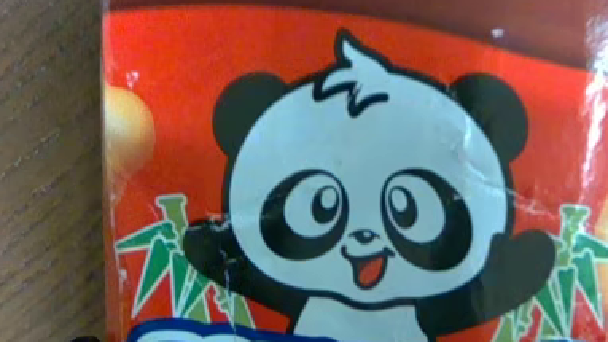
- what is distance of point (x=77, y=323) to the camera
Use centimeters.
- Roughly 10.7 cm
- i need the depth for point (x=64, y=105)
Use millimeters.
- Roughly 105 mm
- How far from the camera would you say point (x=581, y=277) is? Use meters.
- Roughly 0.052 m
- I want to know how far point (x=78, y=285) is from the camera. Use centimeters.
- Roughly 10.7 cm
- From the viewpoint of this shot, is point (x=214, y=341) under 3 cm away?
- Nope
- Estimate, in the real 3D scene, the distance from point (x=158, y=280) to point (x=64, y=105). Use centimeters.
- Roughly 6.0 cm
